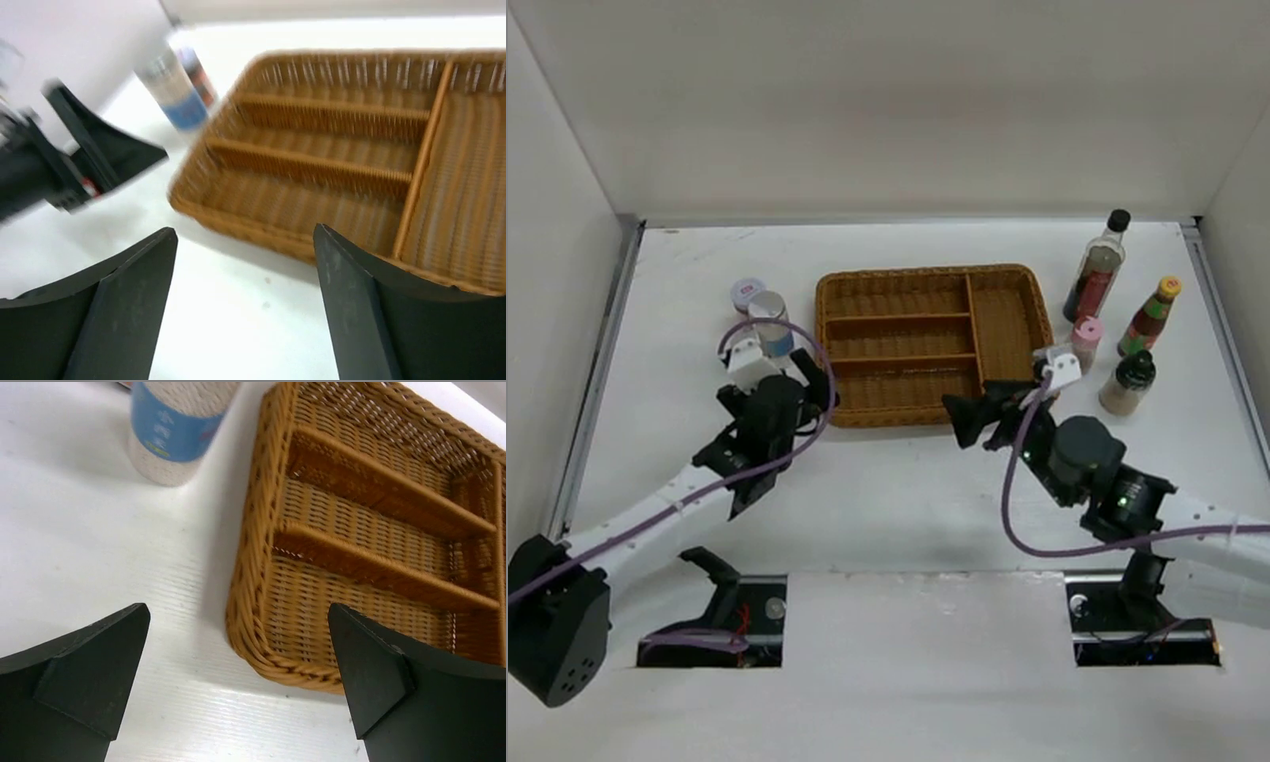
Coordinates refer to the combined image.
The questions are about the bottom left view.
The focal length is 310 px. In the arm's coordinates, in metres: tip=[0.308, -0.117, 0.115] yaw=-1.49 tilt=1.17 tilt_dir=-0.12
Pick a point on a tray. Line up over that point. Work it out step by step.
Tray: at (372, 540)
Going straight down, the gripper lands at: (188, 626)
Error right in the image ~ 0.187 m
Error up in the image ~ 0.093 m
Image right, in the arm's axes = (cos(yaw), sin(yaw)) = (cos(-1.49), sin(-1.49)) = (0.081, -0.997)
Image up, in the arm's axes = (-sin(yaw), cos(yaw)) = (0.997, 0.081)
Move = error right * image right + error up * image up = 0.187 * (0.081, -0.997) + 0.093 * (0.997, 0.081) = (0.108, -0.179) m
New position = tip + move = (0.308, -0.117) + (0.108, -0.179) = (0.416, -0.296) m
Distance to move = sqrt(0.108**2 + (-0.179)**2) = 0.209 m
Lined up before the move (within 0.02 m)? 0.209 >= 0.02, so no
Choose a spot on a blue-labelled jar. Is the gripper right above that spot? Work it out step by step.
Blue-labelled jar: at (178, 429)
Going straight down, the gripper lands at: (188, 626)
Error right in the image ~ -0.029 m
Error up in the image ~ 0.112 m
Image right, in the arm's axes = (cos(yaw), sin(yaw)) = (cos(-1.49), sin(-1.49)) = (0.081, -0.997)
Image up, in the arm's axes = (-sin(yaw), cos(yaw)) = (0.997, 0.081)
Move = error right * image right + error up * image up = -0.029 * (0.081, -0.997) + 0.112 * (0.997, 0.081) = (0.109, 0.038) m
New position = tip + move = (0.308, -0.117) + (0.109, 0.038) = (0.417, -0.079) m
Distance to move = sqrt(0.109**2 + 0.038**2) = 0.115 m
Lined up (within 0.02 m)? 0.115 >= 0.02, so no
